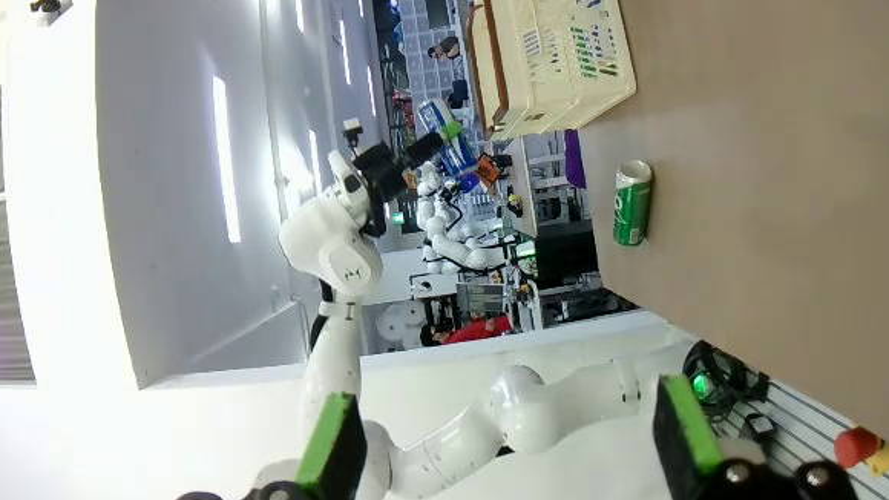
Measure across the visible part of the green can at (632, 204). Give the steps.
True size ~ 13.3 cm
Opposite edges: (631, 246), (635, 162)
Size in pixels = sqrt((635 - 631)**2 + (246 - 162)**2) = 84 px
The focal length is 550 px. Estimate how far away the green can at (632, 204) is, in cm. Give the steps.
Distance = focal length * true size / size in pixels = 550 * 13.3 / 84 = 87.1 cm
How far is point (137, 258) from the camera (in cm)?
202.5
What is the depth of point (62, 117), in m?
1.804
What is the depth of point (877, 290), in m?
0.330
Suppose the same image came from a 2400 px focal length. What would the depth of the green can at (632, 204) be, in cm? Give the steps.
Distance = focal length * true size / size in pixels = 2400 * 13.3 / 84 = 380.0 cm
